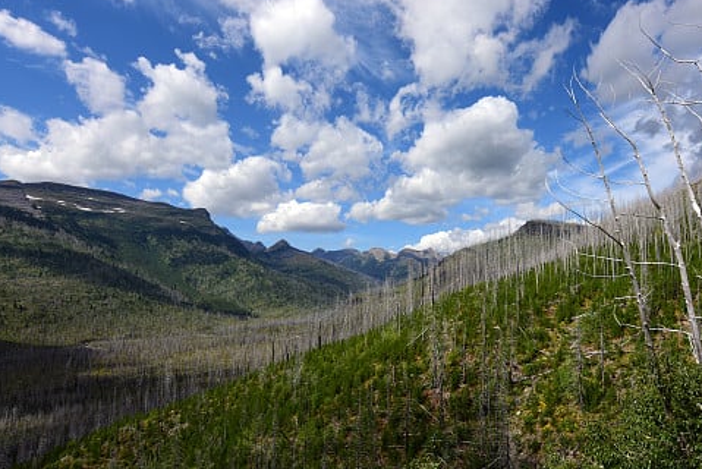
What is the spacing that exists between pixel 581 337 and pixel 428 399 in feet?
82.6

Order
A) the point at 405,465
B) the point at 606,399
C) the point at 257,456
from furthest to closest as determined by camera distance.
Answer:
1. the point at 257,456
2. the point at 405,465
3. the point at 606,399

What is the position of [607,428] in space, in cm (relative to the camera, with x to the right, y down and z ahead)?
(1499, 1136, 2462)

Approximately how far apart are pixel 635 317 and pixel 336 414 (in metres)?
49.9

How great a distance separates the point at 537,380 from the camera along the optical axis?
196 ft

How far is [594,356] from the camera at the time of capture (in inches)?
2163

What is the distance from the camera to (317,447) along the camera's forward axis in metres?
72.1

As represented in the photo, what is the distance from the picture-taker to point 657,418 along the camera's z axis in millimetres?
19173

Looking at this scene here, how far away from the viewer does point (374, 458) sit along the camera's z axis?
6541 centimetres

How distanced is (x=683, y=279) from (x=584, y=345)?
42.7 metres

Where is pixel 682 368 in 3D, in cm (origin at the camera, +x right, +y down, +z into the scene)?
(1524, 621, 1919)

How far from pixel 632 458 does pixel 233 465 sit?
244 feet

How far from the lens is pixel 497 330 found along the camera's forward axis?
7492 cm

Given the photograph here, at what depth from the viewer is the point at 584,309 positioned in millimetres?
67206

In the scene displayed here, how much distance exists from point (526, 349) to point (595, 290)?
648 inches

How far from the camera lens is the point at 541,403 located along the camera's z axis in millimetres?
55481

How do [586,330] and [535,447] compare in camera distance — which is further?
[586,330]

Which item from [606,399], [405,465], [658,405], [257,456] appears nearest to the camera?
[658,405]

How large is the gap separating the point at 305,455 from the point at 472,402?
28068 mm

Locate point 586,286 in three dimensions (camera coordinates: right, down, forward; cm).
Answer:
(4039, 911, 7324)

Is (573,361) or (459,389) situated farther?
(459,389)

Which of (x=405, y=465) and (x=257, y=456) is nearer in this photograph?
(x=405, y=465)

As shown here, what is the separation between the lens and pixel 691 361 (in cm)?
2177
